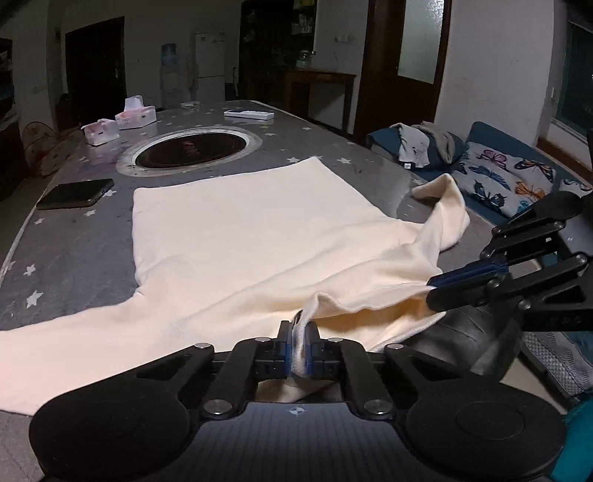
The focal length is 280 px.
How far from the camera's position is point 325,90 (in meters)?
2.587

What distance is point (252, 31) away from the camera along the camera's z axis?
3.348 meters

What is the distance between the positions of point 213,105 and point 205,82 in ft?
12.168

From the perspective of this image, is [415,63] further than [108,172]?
Yes

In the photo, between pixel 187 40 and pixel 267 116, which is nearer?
pixel 267 116

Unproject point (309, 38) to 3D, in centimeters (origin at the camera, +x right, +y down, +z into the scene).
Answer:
(13.4, -265.4, 249.5)

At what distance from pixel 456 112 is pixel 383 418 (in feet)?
6.987

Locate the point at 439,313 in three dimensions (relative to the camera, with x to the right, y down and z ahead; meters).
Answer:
(0.097, 0.037, 0.170)

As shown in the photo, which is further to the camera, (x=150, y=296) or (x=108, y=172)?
(x=108, y=172)

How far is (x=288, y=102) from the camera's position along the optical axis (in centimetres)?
204.5

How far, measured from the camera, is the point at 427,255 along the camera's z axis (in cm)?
23.1

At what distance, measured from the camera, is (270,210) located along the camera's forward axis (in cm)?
31.3

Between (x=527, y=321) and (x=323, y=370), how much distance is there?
112 mm

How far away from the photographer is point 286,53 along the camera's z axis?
9.717 feet

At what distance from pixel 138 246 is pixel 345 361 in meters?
0.244

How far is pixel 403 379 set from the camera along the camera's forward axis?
74 millimetres

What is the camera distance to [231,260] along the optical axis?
0.802ft
